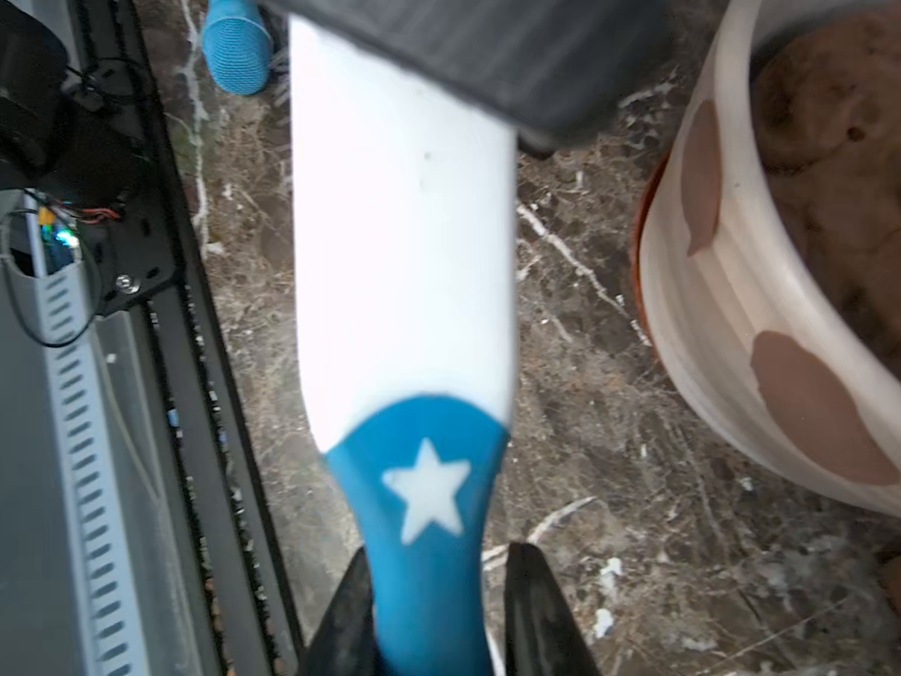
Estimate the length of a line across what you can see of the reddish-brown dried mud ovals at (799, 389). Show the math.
Actual size ~ 4.8 cm
Opposite edges: (763, 332), (860, 483)
Size in pixels = sqrt((860 - 763)**2 + (483 - 332)**2) = 179 px
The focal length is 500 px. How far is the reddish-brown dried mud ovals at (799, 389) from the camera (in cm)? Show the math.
Distance from the camera = focal length * actual size / size in pixels = 500 * 4.8 / 179 = 13.4 cm
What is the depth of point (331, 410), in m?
0.07
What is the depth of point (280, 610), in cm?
29.2
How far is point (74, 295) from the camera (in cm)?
37.1
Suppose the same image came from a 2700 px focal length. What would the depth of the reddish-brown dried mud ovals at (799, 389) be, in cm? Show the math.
Distance from the camera = focal length * actual size / size in pixels = 2700 * 4.8 / 179 = 72.4 cm
